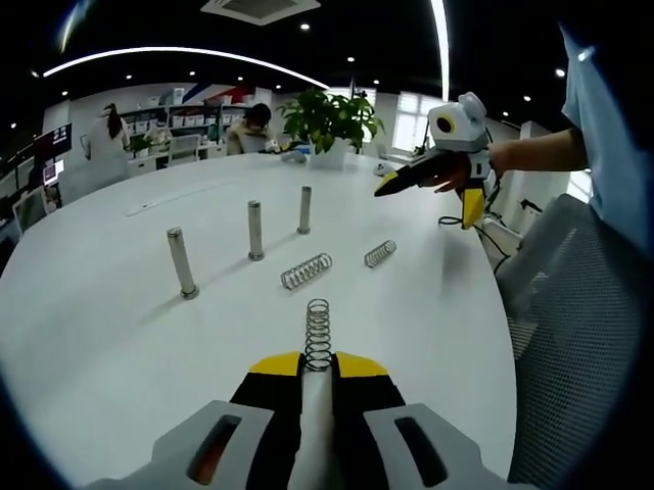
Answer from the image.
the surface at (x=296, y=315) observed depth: 151 mm
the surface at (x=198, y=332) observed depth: 124 mm
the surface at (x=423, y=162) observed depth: 262 mm
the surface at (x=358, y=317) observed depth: 155 mm
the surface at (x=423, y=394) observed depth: 100 mm
